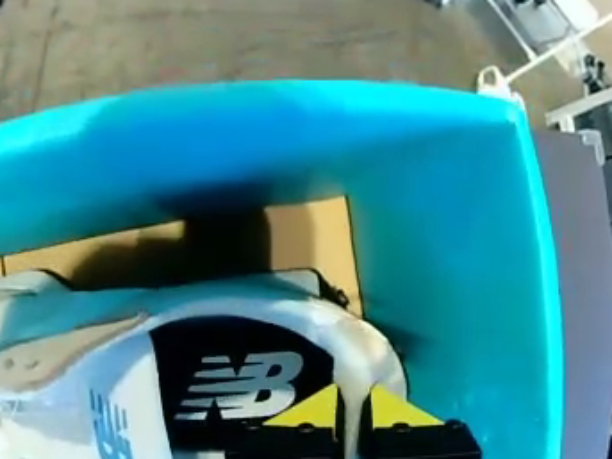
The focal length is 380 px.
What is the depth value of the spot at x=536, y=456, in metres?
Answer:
0.095 metres
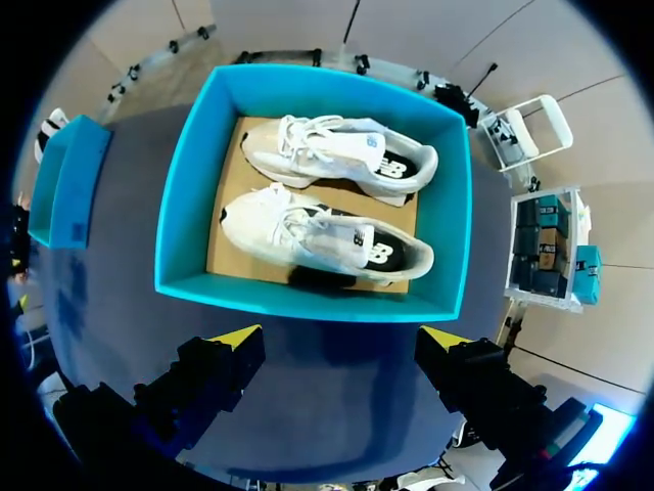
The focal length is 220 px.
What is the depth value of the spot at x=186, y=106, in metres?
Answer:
0.285 metres
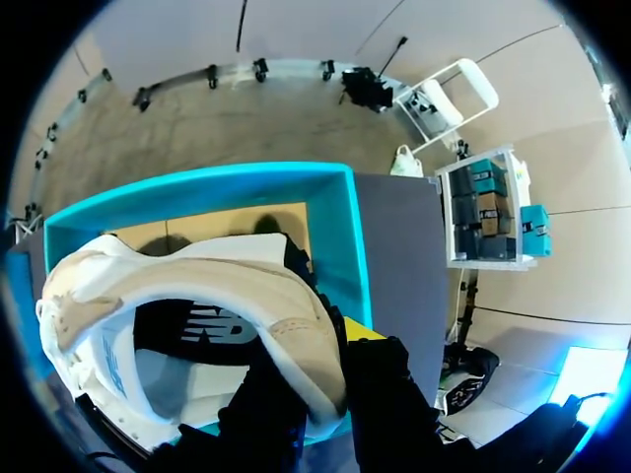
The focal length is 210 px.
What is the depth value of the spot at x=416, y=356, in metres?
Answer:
0.391 metres
